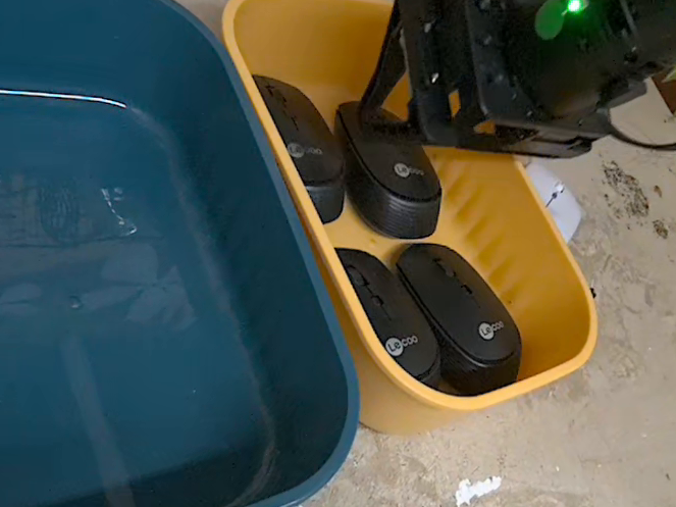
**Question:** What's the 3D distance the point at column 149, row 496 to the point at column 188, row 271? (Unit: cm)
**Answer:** about 10.8 cm

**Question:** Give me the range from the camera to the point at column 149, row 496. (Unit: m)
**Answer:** about 0.287 m

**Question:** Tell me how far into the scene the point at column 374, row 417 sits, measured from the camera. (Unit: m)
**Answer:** about 0.327 m

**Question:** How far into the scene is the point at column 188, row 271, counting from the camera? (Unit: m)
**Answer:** about 0.354 m

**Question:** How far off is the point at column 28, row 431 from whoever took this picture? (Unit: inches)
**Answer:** about 11.2 in

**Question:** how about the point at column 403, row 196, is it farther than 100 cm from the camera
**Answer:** no

